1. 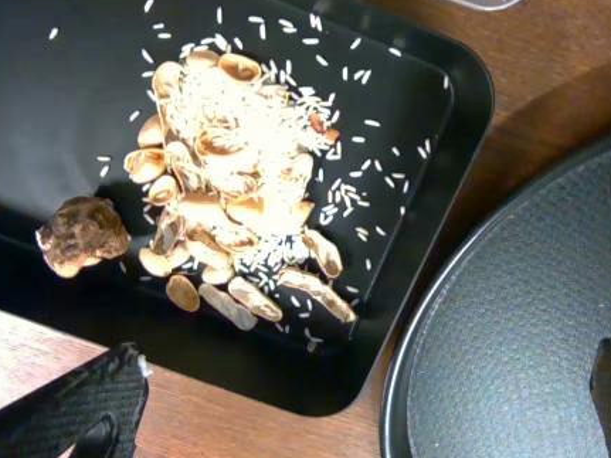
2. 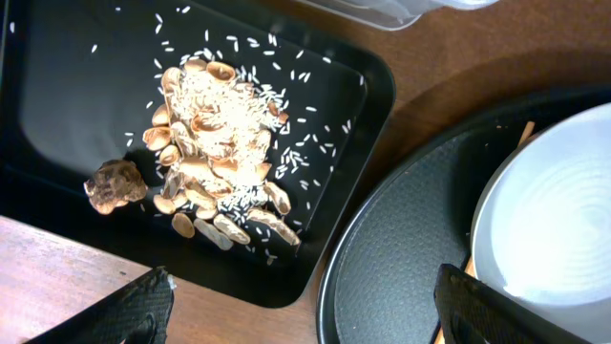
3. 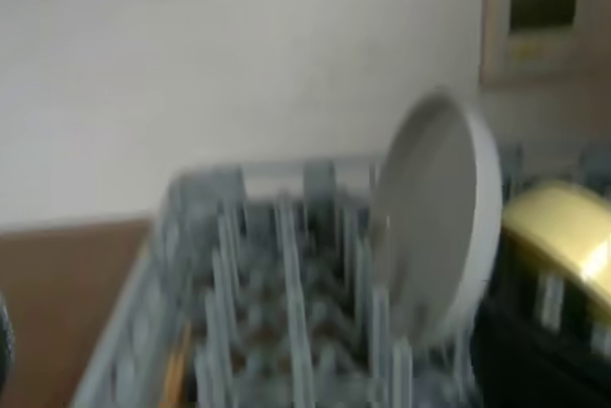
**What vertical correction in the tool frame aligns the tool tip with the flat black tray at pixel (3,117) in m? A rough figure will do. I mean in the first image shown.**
up by 0.01 m

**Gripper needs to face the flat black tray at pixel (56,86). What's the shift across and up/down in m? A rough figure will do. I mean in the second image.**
left by 0.18 m; up by 0.03 m

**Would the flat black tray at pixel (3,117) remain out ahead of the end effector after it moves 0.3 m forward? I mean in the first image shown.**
nope

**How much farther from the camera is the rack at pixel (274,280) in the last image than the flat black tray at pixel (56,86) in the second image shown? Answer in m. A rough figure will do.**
0.24 m

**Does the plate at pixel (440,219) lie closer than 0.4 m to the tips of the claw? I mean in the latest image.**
yep

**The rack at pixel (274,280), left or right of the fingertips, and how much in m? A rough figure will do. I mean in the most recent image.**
right by 0.03 m

